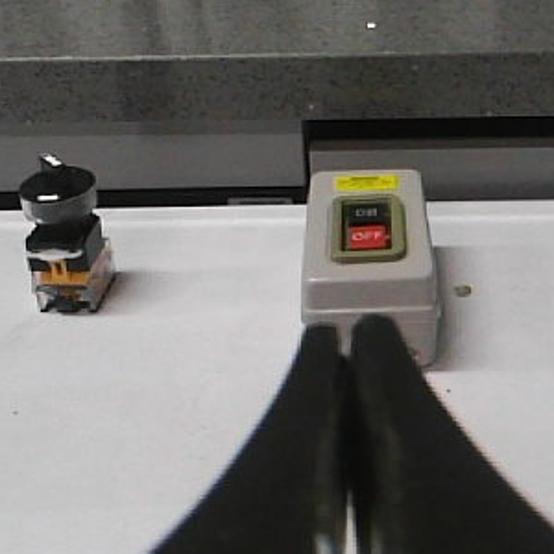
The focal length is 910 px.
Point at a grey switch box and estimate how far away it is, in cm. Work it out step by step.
Position in the image: (370, 248)
Edge pixels: (303, 267), (434, 267)
Size in the image = 434 - 303 = 131 px
Real size ≈ 5.6 cm
Depth = focal length · real size / size in the image = 910 · 5.6 / 131 = 38.9 cm
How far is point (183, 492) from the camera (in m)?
0.34
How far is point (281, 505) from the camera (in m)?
0.07
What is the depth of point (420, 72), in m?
0.49
